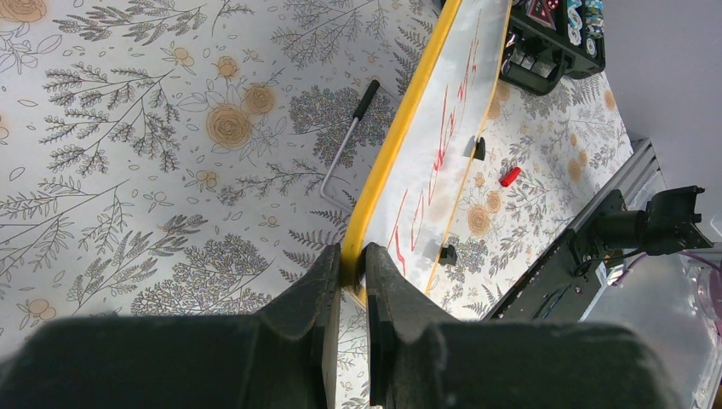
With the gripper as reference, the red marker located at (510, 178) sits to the right.
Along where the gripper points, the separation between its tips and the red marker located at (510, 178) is 28.2 cm.
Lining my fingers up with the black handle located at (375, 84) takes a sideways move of 1.6 cm to the right.
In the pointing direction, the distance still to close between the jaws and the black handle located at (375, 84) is 29.0 cm.
